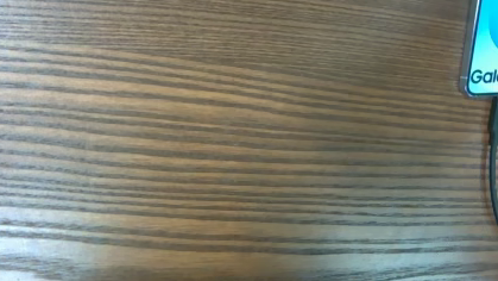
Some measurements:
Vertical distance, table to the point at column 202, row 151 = 0.0 cm.
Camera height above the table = 22.4 cm.
